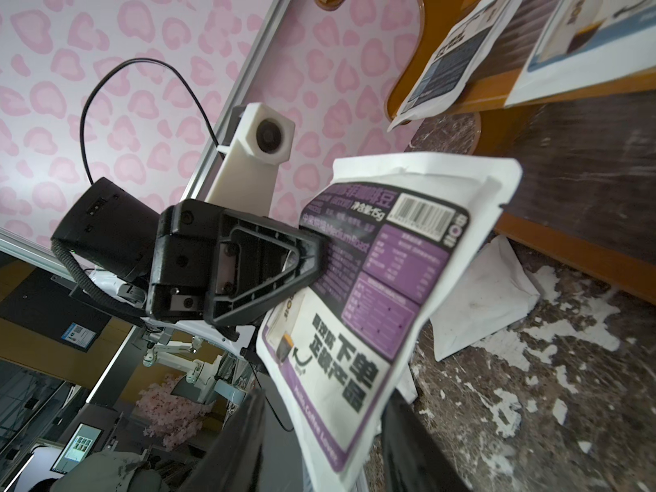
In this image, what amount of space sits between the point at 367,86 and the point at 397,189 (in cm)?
65.3

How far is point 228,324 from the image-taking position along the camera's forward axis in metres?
0.157

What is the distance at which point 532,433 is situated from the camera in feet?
0.705

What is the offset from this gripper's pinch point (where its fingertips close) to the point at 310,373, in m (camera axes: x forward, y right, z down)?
(0.020, -0.006, -0.001)

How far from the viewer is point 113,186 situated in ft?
0.626

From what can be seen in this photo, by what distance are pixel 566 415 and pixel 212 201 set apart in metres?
0.288

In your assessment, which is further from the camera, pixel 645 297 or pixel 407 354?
pixel 645 297

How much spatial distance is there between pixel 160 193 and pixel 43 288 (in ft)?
1.457

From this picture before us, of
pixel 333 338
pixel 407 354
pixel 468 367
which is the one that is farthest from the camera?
pixel 468 367

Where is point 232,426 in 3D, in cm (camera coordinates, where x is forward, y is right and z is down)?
(7.4, -2.6, 4.6)

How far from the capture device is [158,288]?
149 mm

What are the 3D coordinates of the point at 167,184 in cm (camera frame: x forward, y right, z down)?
(67.6, -40.3, -14.3)

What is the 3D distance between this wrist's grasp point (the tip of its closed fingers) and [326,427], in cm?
1.4

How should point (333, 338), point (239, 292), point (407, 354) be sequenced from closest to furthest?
point (407, 354), point (333, 338), point (239, 292)

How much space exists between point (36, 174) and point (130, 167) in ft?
0.691

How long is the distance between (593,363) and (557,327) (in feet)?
0.112

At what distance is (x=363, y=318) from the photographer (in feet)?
0.335

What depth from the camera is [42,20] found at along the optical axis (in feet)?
1.772

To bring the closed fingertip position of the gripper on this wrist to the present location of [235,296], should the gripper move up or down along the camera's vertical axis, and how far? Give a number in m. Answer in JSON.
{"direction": "up", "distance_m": 0.025}

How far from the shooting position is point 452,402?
0.281 meters

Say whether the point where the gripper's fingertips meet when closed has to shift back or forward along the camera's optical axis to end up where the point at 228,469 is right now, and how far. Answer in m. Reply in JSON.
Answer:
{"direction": "back", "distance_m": 0.033}

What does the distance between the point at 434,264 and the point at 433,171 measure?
0.033m

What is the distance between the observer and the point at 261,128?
0.182 metres

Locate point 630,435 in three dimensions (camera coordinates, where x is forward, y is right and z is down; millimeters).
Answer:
(174, 187, 109)

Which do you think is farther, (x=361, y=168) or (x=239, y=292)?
(x=239, y=292)

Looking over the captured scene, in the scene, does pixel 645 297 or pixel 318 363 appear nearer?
pixel 318 363

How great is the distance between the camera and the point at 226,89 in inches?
24.60
